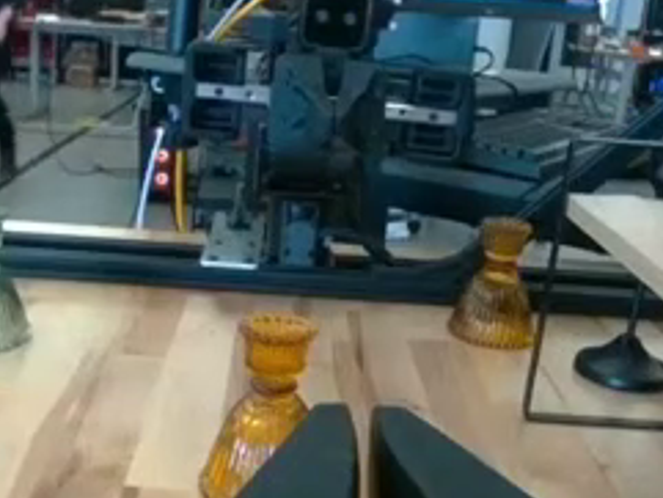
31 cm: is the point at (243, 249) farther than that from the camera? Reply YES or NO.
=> YES
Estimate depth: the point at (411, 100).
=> roughly 92.2 cm
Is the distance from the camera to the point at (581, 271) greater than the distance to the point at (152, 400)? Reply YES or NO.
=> YES
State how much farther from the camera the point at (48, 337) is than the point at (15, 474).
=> roughly 11.6 cm
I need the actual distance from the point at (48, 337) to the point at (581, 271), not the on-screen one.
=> roughly 38.3 cm
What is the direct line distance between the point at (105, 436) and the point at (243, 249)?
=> roughly 24.6 cm
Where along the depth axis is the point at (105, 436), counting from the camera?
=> roughly 39.7 cm
